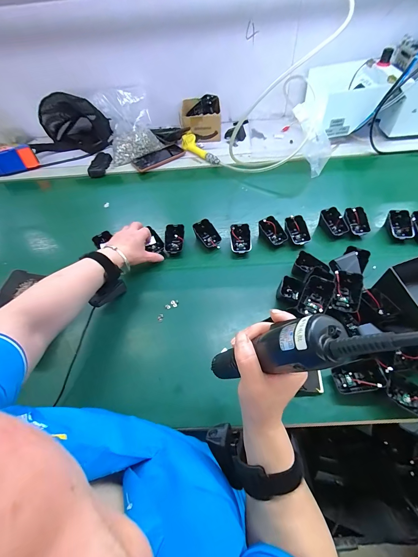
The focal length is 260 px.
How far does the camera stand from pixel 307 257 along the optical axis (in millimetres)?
517

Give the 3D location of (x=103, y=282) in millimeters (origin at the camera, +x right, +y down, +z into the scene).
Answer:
(-189, 6, 465)

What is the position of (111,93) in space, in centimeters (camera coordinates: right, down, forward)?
(-30.8, -58.6, 82.1)

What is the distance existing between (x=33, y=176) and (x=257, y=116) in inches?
30.48

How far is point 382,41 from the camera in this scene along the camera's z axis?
0.77 metres

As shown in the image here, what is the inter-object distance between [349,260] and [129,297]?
0.43m

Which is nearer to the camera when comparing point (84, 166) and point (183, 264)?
point (183, 264)

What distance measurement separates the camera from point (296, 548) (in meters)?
0.25

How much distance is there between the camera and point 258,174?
2.423ft

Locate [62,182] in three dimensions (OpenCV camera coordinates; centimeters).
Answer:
(-45.6, -29.9, 80.9)

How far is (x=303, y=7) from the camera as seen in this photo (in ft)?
2.43

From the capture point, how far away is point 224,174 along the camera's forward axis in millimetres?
773

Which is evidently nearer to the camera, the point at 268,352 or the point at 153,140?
the point at 268,352

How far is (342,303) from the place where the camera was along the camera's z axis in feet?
1.46

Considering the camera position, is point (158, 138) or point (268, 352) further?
point (158, 138)

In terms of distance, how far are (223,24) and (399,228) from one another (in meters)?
0.74

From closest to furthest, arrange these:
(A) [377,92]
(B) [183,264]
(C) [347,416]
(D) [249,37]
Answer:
1. (C) [347,416]
2. (B) [183,264]
3. (A) [377,92]
4. (D) [249,37]

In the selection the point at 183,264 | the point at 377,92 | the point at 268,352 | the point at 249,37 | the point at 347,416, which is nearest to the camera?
the point at 268,352

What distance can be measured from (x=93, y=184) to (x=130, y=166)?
0.425 ft

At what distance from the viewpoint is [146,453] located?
26.1 centimetres

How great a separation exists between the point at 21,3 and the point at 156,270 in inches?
31.12

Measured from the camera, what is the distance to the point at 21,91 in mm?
946

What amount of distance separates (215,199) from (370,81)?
617 millimetres
